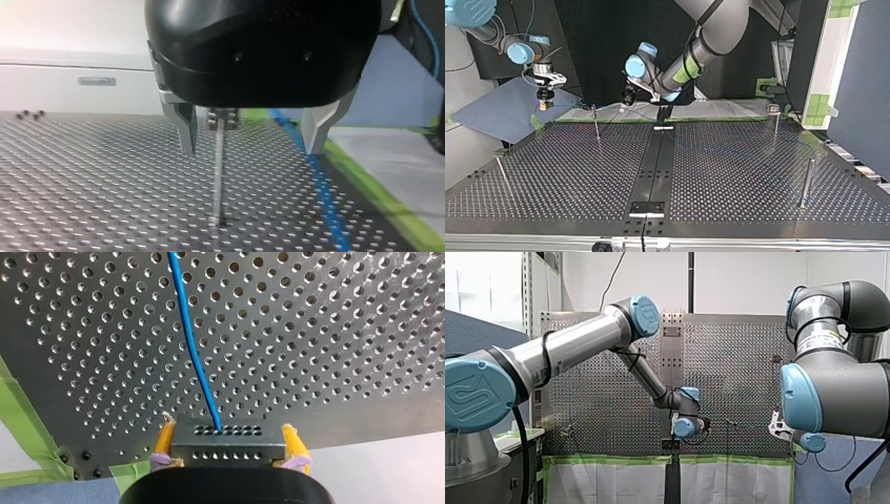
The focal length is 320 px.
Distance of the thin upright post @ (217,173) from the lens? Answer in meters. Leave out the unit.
0.324

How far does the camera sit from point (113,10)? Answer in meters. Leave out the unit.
1.240

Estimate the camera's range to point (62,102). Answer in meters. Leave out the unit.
1.084

